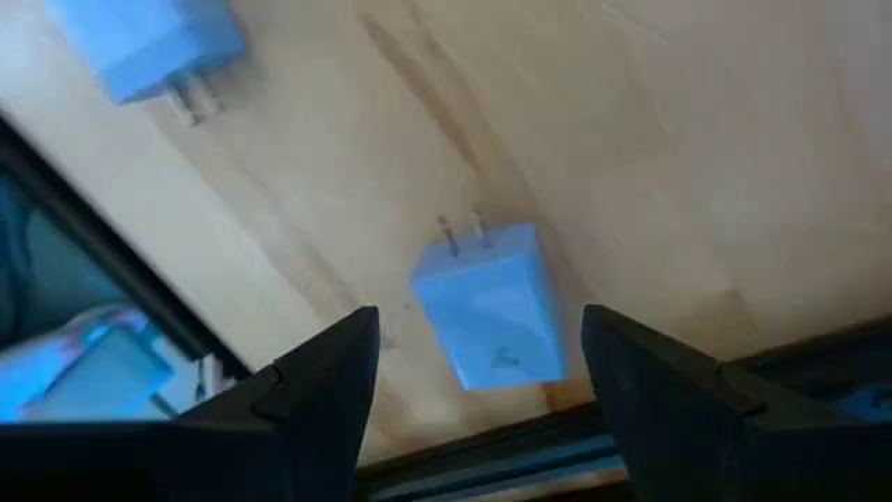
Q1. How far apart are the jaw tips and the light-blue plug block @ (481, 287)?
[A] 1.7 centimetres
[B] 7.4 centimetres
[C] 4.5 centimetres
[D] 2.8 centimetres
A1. C

